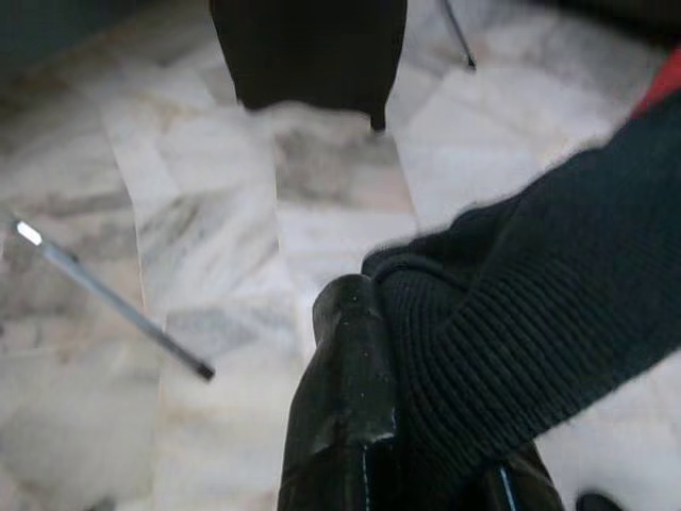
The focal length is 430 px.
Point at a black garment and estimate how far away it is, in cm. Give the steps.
Position in the image: (320, 53)
Opposite edges: (228, 64), (397, 64)
Apparent size = 397 - 228 = 169 px
Actual size ~ 37.7 cm
Depth = focal length * actual size / apparent size = 430 * 37.7 / 169 = 95.9 cm
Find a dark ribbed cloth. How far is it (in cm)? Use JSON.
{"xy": [557, 302], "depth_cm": 5.8}
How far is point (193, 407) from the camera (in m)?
0.758
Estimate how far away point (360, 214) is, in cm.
94.2
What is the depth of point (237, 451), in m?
0.715
